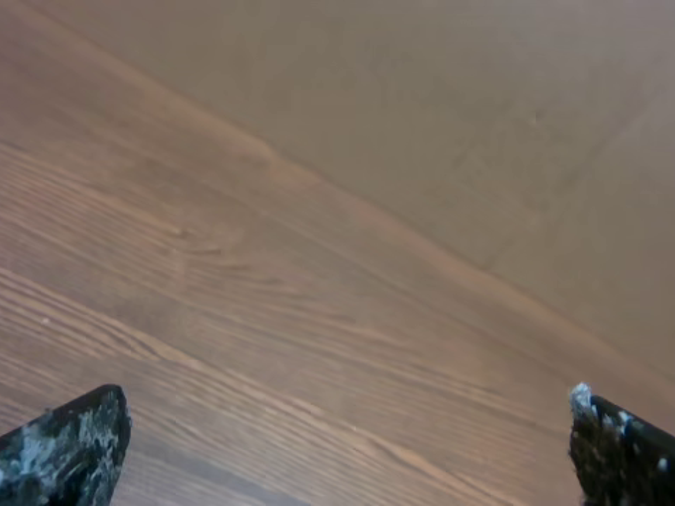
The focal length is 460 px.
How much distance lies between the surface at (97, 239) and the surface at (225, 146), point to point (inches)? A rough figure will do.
10 in
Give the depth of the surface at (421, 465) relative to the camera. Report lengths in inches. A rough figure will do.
14 in
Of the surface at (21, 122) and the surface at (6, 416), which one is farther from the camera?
the surface at (21, 122)
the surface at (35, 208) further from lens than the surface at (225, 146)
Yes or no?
no
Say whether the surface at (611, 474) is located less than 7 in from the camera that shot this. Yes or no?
yes
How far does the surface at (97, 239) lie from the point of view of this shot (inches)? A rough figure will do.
15 in
